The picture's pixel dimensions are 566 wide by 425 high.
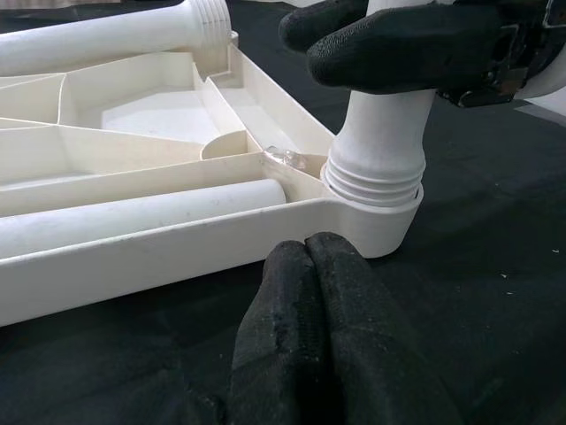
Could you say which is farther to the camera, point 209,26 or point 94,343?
point 209,26

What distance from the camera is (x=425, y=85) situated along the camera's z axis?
0.132 metres

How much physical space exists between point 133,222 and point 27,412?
0.271ft

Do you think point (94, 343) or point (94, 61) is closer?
point (94, 343)

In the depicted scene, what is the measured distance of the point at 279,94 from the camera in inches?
11.74

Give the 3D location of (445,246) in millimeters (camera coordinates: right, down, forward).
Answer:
(98, 21, 216)

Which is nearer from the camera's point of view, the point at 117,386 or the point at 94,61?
the point at 117,386

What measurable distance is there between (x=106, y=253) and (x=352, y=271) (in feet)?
0.384

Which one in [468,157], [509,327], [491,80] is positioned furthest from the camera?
[468,157]

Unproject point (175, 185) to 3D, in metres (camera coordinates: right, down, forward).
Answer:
(-0.060, -0.015, 0.206)

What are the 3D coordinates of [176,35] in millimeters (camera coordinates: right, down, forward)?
(-102, -172, 354)

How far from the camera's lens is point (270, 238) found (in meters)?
0.182

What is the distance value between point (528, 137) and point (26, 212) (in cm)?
41.0

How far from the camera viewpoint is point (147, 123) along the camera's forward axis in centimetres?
30.9

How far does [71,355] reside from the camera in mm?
155

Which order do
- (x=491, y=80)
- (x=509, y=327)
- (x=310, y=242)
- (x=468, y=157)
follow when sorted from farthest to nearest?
(x=468, y=157)
(x=509, y=327)
(x=491, y=80)
(x=310, y=242)

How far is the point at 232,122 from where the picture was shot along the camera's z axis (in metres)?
0.263

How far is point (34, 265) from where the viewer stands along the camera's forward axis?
0.469 feet

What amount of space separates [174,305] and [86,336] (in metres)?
0.040

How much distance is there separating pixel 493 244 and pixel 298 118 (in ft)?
0.516

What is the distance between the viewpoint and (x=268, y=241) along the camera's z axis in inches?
7.20

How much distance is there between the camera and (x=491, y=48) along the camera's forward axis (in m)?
0.127

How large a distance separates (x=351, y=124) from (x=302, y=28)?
0.163 ft
